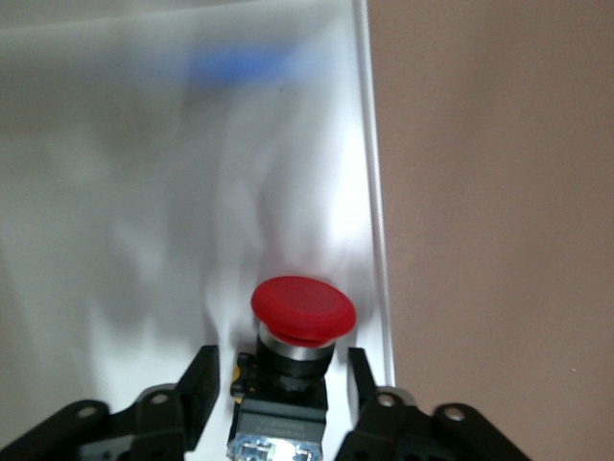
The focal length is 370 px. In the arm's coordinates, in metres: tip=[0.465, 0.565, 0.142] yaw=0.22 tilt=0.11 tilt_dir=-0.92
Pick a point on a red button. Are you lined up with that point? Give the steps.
Red button: at (302, 309)
Going straight down, the gripper lands at: (285, 367)
Offset right in the picture: about 0.007 m
Offset up in the picture: about 0.036 m
Picture right, in the arm's axes = (cos(yaw), sin(yaw)) = (cos(0.22), sin(0.22)) = (0.976, 0.218)
Picture up, in the arm's axes = (-sin(yaw), cos(yaw)) = (-0.218, 0.976)
Move = offset right * picture right + offset up * picture up = 0.007 * (0.976, 0.218) + 0.036 * (-0.218, 0.976) = (-0.001, 0.037) m
Goal = tip + move = (0.465, 0.565) + (-0.001, 0.037) = (0.464, 0.602) m
Length of the move = sqrt((-0.001)^2 + 0.037^2) = 0.037 m
Lined up (within 0.02 m)? 0.037 >= 0.02, so no
